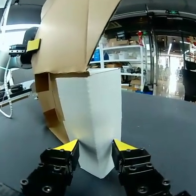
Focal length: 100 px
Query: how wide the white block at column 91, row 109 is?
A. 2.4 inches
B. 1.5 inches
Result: A.
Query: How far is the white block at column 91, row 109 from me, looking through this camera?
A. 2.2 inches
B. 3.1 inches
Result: B.
